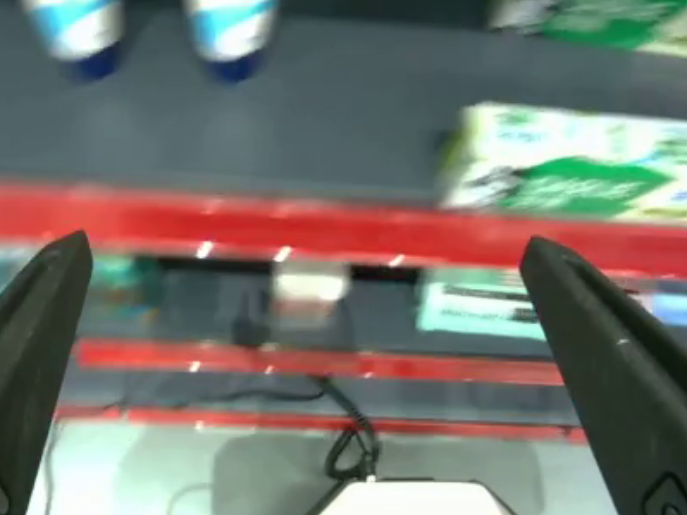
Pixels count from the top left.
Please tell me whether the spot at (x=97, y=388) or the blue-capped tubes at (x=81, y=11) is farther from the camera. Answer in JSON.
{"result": "spot at (x=97, y=388)"}
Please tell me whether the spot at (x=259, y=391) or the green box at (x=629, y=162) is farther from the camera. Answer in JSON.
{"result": "spot at (x=259, y=391)"}
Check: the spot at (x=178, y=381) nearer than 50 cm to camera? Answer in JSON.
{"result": false}
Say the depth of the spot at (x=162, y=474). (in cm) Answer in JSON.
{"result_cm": 109.5}
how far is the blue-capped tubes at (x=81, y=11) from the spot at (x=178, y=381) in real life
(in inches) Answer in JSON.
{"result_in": 34.1}
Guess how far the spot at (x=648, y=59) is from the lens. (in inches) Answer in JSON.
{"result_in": 16.9}
